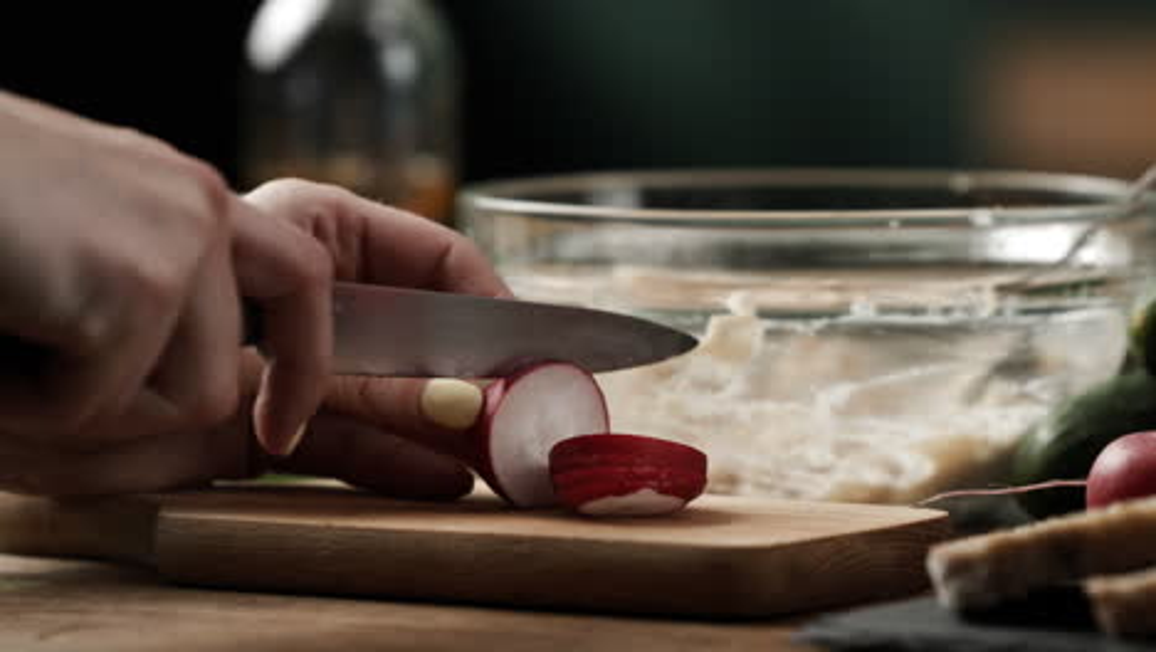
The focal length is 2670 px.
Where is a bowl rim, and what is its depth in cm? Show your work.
Location: (801, 179)
Endpoints: (460, 193), (1122, 193)
Size in the image = 1122 − 460 = 662 px
True size ≈ 23.7 cm
Depth = focal length × true size ÷ size in the image = 2670 × 23.7 ÷ 662 = 95.6 cm
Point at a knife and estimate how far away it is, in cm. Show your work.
Location: (477, 337)
Endpoints: (245, 327), (695, 342)
Size in the image = √((695 − 245)² + (342 − 327)²) = 450 px
True size ≈ 12.5 cm
Depth = focal length × true size ÷ size in the image = 2670 × 12.5 ÷ 450 = 74.2 cm
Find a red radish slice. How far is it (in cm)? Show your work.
Location: (626, 475)
Endpoints: (552, 472), (705, 477)
Size in the image = √((705 − 552)² + (477 − 472)²) = 153 px
True size ≈ 4.1 cm
Depth = focal length × true size ÷ size in the image = 2670 × 4.1 ÷ 153 = 71.5 cm
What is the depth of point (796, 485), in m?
0.80
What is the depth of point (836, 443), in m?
0.80
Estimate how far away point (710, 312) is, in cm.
81.5
